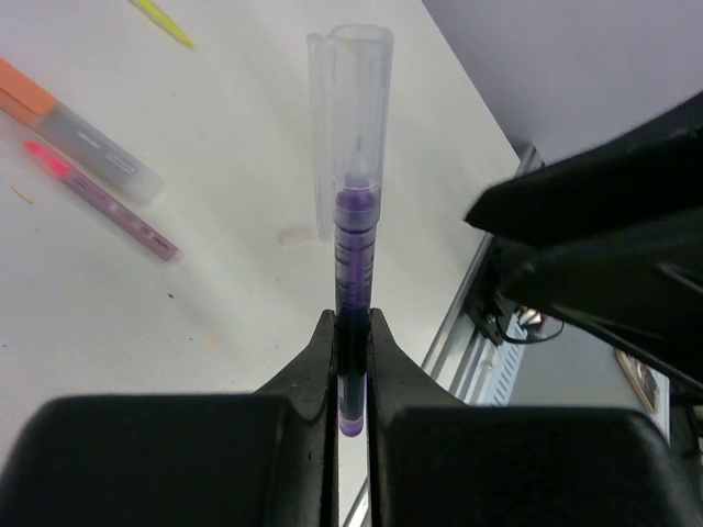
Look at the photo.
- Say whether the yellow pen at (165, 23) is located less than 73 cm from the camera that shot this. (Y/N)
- Y
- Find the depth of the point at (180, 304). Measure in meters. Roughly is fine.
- 0.28 m
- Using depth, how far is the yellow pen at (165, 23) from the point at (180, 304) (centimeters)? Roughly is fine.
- 22 cm
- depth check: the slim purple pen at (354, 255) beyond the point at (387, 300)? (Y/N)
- N
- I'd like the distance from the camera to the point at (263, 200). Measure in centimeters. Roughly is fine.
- 34 cm
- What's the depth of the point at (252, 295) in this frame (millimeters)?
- 316 mm
